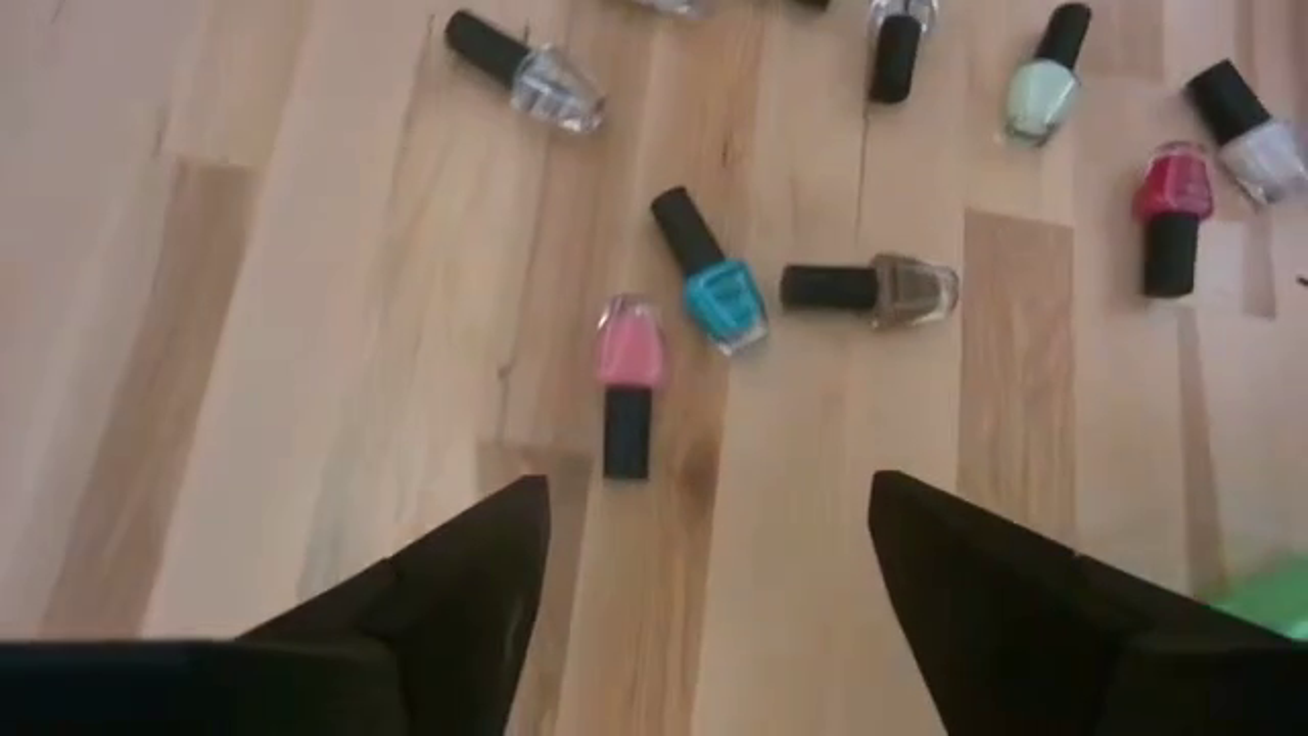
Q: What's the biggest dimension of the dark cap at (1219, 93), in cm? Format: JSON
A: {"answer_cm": 3.0}
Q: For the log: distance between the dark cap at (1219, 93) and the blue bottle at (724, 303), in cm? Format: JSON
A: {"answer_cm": 23.5}
